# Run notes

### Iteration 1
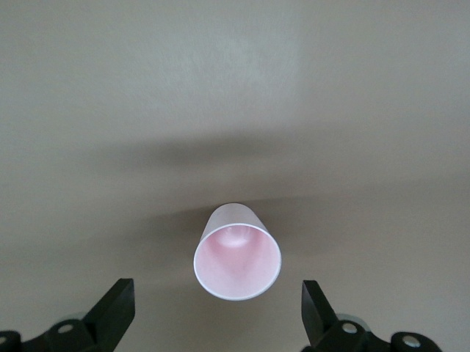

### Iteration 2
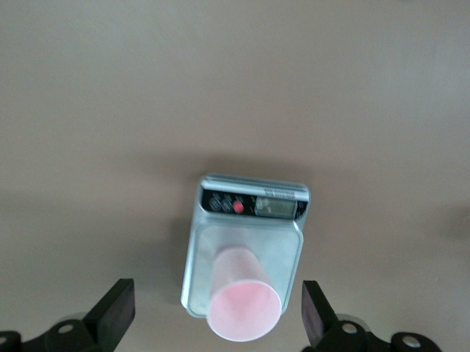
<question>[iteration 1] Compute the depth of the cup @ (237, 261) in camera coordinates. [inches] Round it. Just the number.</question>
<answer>12</answer>
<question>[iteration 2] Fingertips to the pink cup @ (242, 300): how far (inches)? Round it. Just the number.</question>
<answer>5</answer>
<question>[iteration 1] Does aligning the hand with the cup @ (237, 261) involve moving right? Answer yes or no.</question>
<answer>Yes.</answer>
